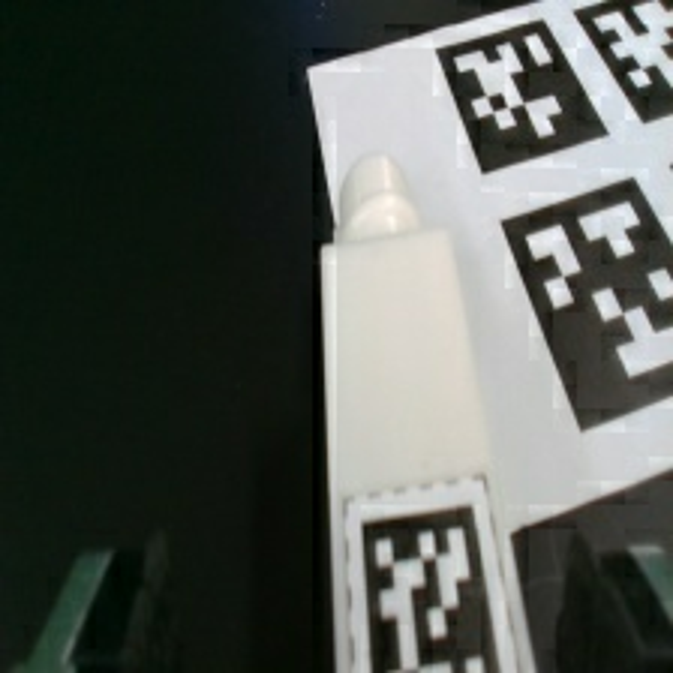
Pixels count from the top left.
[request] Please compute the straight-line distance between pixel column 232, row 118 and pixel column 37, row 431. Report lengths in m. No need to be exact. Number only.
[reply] 0.09
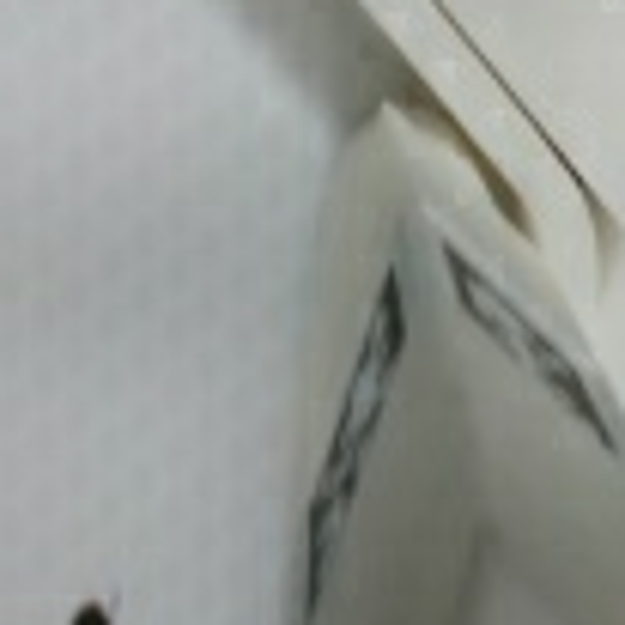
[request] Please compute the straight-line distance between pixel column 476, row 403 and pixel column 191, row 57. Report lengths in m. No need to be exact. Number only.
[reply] 0.12
